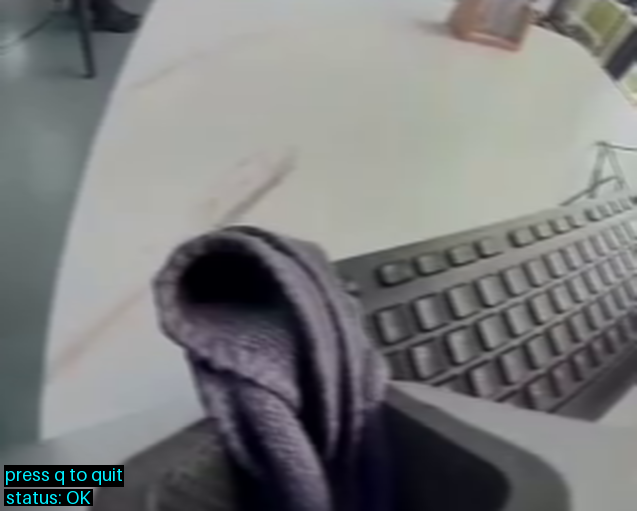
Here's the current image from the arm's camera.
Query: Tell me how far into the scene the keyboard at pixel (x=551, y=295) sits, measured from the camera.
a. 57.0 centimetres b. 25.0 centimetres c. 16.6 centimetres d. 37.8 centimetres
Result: c
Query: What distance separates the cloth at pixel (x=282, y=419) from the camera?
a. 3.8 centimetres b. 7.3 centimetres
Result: b
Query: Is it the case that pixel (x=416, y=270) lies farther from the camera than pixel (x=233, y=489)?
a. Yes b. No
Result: a
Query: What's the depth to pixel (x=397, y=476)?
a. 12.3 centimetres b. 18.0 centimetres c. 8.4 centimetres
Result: c
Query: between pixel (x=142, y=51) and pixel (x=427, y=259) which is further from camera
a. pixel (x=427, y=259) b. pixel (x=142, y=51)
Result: b
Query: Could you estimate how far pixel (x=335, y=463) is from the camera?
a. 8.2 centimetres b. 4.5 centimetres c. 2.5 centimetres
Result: a
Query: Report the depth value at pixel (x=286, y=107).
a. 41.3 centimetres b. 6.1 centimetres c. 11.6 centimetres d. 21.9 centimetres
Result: d
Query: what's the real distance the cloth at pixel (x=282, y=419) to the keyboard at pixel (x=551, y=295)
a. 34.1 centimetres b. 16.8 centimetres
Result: b
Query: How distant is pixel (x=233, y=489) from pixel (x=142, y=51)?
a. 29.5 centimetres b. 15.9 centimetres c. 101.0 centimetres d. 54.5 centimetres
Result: a
